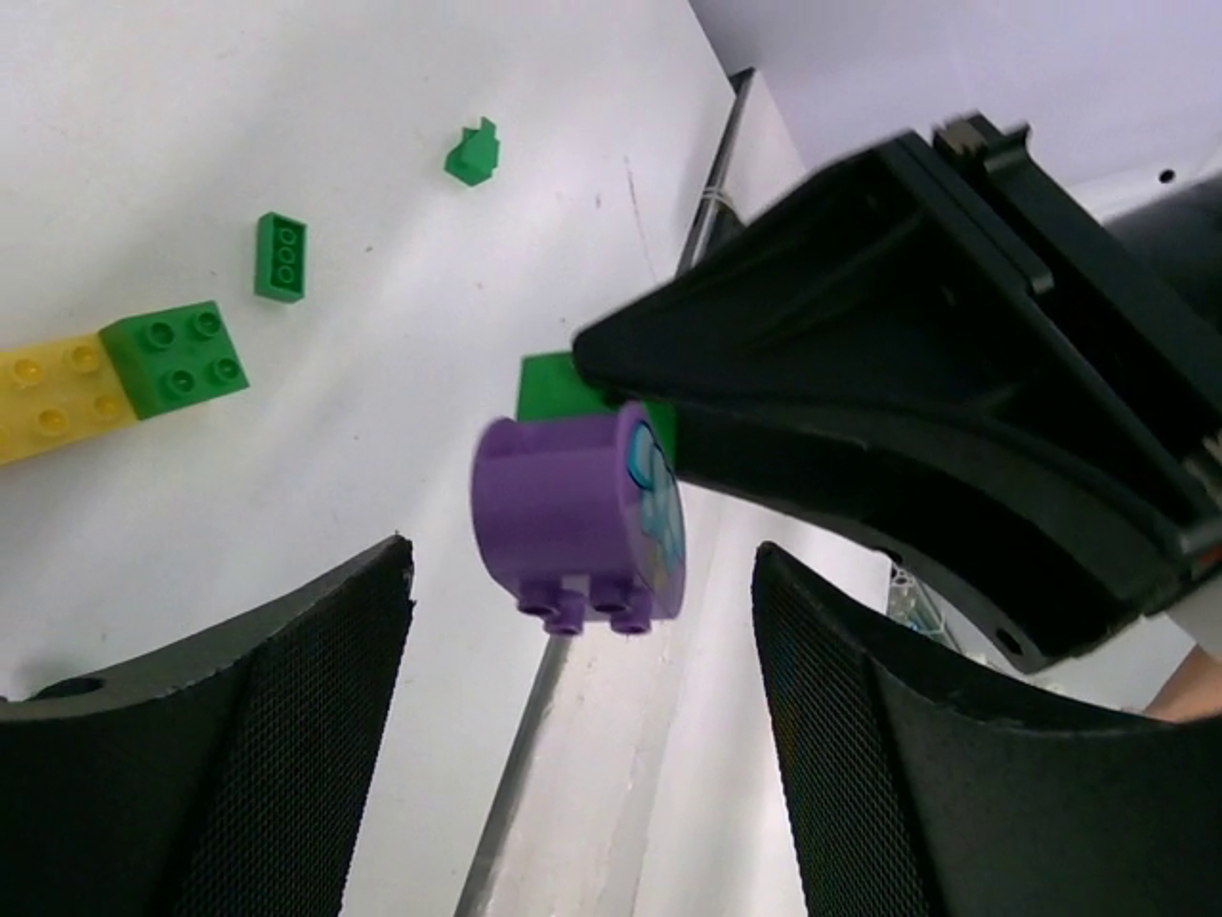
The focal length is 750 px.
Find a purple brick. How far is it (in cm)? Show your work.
Pixel: (573, 516)
Edge pixels: (564, 418), (589, 611)
Size in the image = √((589 − 564)² + (611 − 418)²) = 195 px
True size ≈ 4.1 cm
Distance from the camera = focal length × true size ÷ size in the image = 750 × 4.1 ÷ 195 = 15.8 cm
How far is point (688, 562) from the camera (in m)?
0.546
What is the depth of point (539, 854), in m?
0.380
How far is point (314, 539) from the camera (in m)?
0.303
